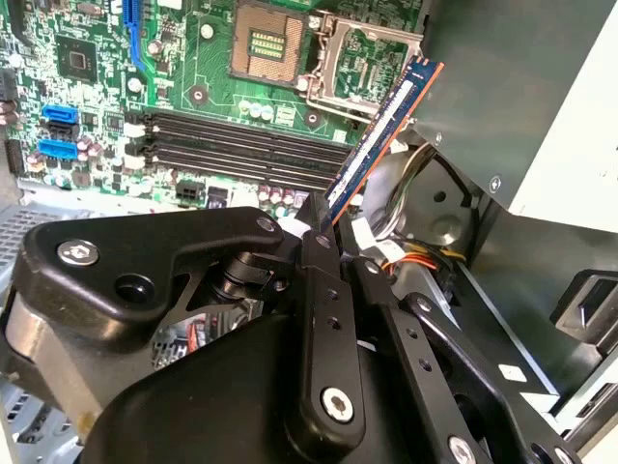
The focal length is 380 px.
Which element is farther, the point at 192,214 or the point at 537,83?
the point at 537,83

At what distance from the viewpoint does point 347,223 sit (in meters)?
0.15

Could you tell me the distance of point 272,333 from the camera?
0.268 ft

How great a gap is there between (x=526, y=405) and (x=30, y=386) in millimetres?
106

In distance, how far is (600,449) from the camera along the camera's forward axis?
193mm

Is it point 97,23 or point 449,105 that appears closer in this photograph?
point 449,105

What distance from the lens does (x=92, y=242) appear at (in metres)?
0.07

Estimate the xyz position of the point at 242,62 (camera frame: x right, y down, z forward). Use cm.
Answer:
(-4.0, -10.4, 23.4)

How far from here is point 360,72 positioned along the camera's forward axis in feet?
0.80

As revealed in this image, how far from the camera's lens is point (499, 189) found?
14.6 centimetres

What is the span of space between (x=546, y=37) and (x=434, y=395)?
0.13 meters

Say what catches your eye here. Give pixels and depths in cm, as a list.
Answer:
- ram [381, 135]: 13.6 cm

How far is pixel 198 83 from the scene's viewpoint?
240 millimetres

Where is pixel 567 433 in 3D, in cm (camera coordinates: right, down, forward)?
(13.6, 10.6, 19.8)

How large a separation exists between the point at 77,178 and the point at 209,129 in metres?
0.10

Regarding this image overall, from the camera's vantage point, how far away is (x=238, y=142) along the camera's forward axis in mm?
254

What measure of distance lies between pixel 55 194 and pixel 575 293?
331 millimetres
